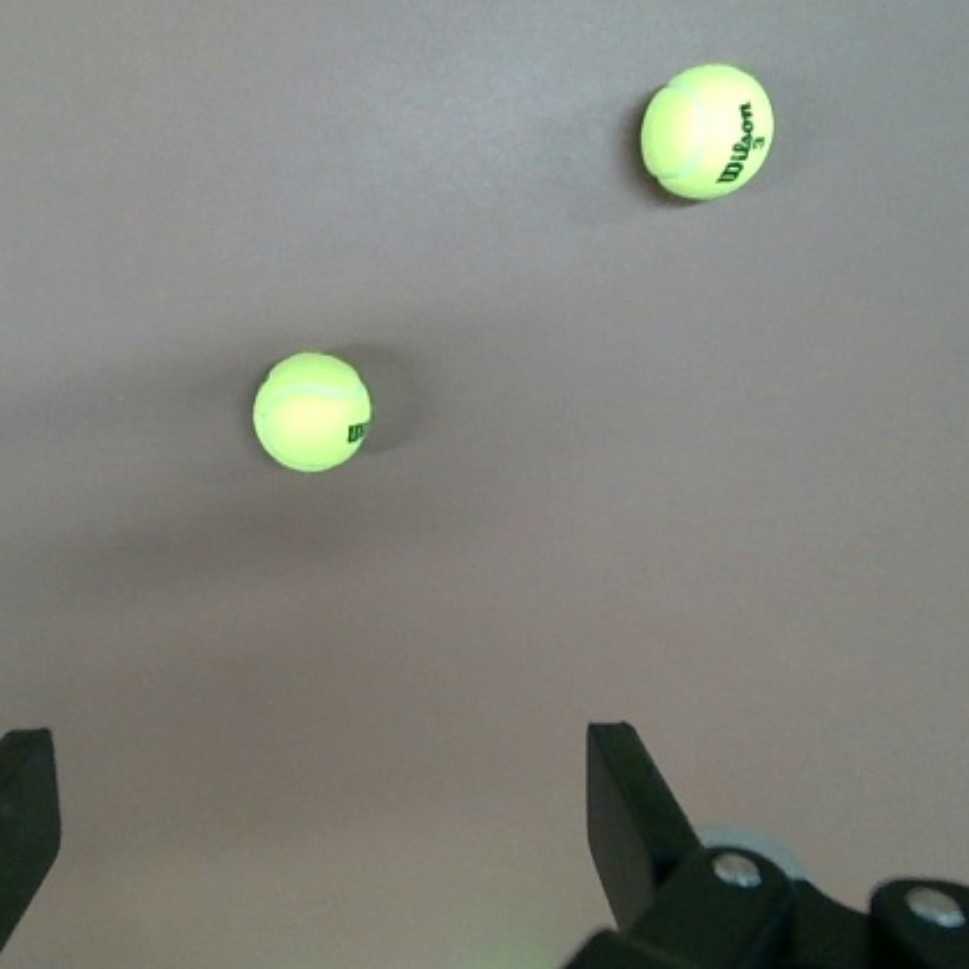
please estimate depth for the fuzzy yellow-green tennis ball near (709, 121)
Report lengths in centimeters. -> Depth: 46.5 cm.
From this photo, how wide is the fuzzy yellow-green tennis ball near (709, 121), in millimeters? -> Just about 66 mm.
